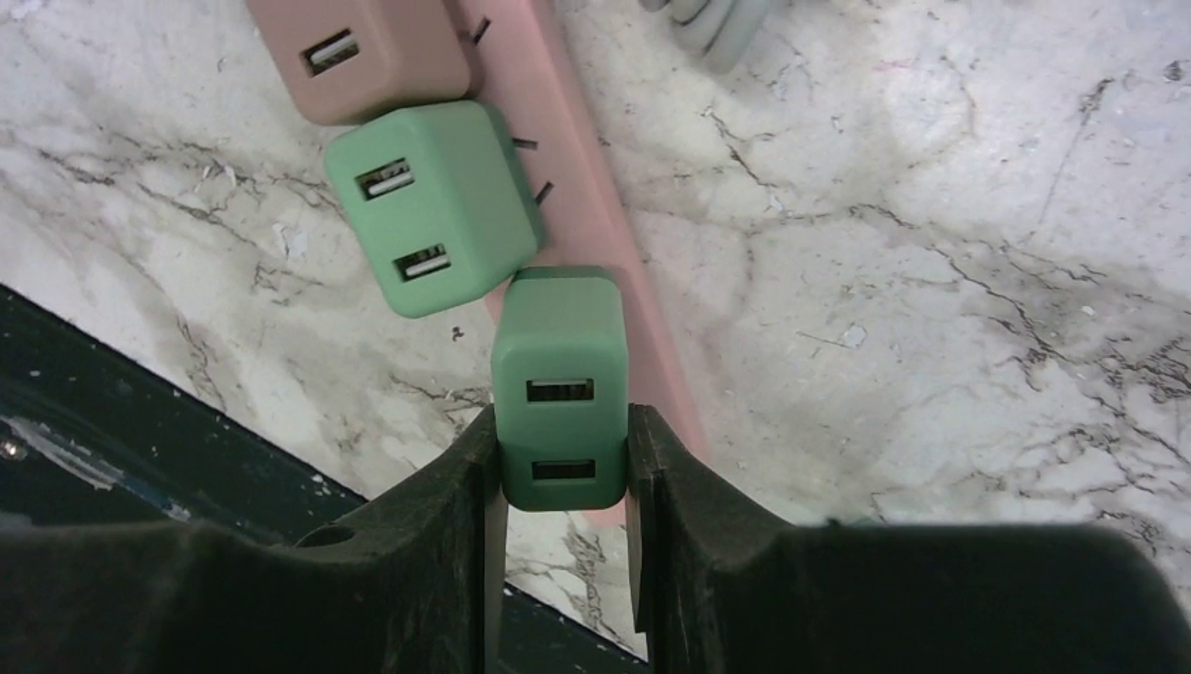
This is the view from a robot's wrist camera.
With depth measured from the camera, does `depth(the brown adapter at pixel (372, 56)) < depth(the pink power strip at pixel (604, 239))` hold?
yes
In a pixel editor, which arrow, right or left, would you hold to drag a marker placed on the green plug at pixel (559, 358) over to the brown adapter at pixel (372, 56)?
left
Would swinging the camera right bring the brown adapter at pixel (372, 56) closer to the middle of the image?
no
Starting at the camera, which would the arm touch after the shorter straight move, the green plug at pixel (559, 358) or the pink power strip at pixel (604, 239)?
the green plug
